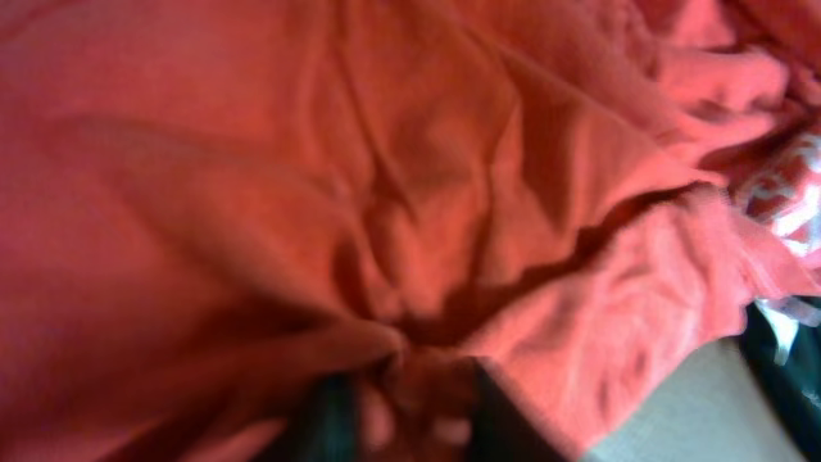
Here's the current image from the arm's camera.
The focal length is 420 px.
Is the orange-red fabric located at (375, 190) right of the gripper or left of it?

left

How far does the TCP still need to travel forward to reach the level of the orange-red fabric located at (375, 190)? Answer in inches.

about 1.8 in

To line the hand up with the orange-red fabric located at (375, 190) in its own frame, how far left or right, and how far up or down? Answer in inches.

0.4 in to the left and 1.1 in up

